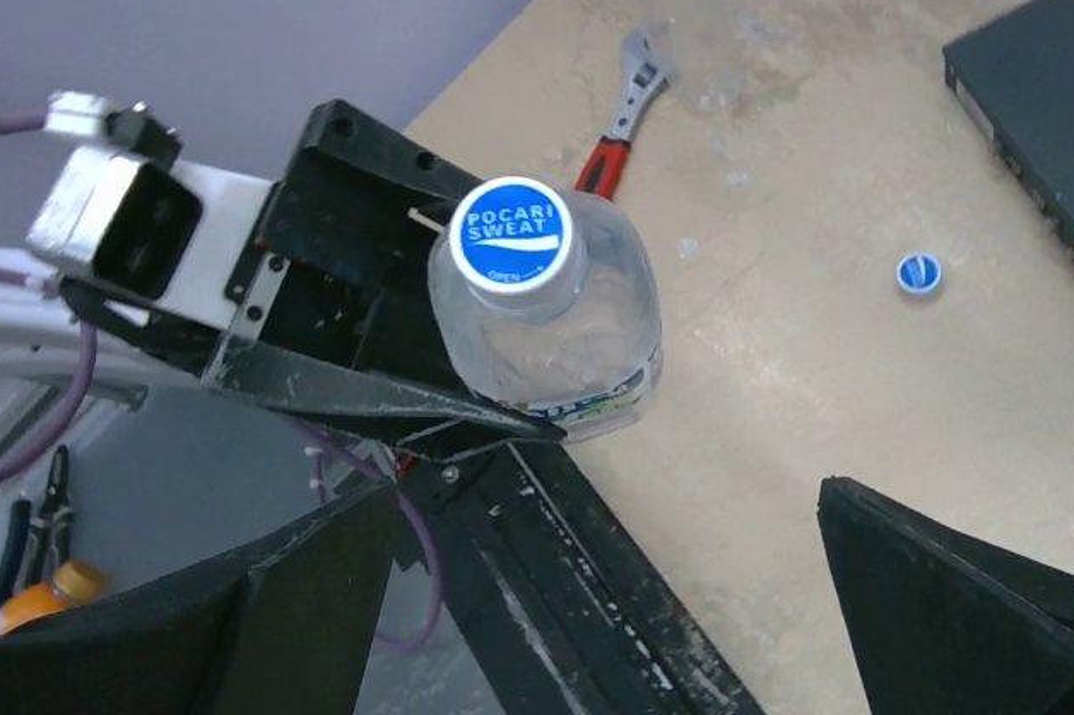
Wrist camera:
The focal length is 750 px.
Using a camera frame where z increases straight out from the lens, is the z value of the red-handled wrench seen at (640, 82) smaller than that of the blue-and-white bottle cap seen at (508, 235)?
no
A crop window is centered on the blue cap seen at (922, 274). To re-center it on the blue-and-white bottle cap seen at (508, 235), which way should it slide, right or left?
left
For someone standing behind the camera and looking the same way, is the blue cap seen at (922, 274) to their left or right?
right
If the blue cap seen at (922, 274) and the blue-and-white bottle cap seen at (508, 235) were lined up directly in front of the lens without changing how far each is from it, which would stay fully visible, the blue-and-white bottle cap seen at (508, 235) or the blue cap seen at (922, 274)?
the blue-and-white bottle cap
